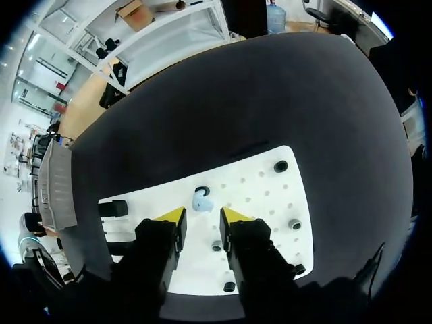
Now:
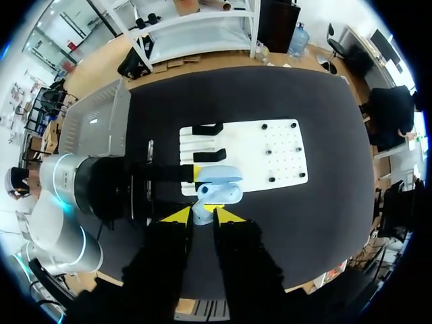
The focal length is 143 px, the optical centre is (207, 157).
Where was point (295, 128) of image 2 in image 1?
[288, 168]
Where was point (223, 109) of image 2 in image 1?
[137, 160]
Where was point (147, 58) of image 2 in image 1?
[121, 85]
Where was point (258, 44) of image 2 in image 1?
[233, 36]
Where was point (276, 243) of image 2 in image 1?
out of view
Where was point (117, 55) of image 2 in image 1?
[99, 87]
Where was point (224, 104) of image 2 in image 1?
[138, 151]
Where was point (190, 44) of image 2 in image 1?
[160, 57]
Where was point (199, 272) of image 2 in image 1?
out of view
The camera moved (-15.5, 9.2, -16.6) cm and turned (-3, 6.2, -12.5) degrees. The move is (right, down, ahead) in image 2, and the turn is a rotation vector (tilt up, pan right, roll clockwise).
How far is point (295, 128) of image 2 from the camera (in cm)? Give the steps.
Match in image 1: (288, 168)
Lens distortion: too large to triangulate
Depth by eye ≈ 30.1 cm
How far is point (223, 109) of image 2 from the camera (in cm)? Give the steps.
Match in image 1: (137, 160)
Lens distortion: too large to triangulate
Depth by eye ≈ 33.8 cm
